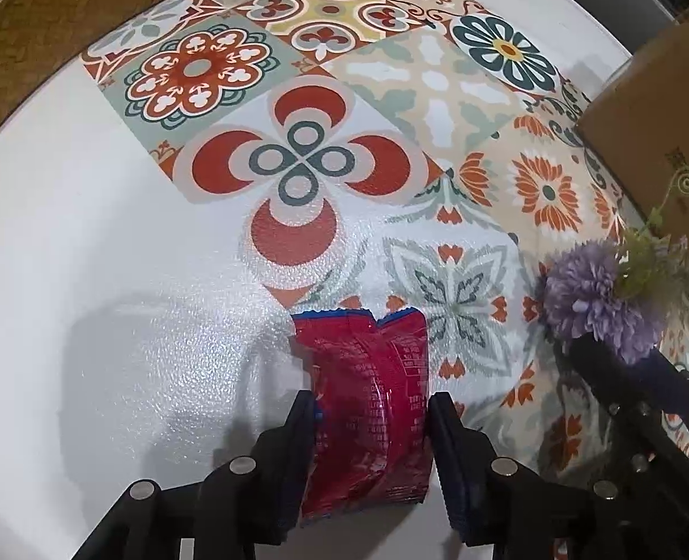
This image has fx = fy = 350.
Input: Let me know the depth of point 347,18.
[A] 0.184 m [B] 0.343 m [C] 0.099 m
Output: [A] 0.184 m
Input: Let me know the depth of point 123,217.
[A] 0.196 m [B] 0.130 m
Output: [B] 0.130 m
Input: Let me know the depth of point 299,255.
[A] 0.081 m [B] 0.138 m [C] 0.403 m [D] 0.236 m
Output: [B] 0.138 m
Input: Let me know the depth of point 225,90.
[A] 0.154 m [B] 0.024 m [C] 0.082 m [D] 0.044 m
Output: [A] 0.154 m
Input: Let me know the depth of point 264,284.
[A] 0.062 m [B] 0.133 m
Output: [B] 0.133 m
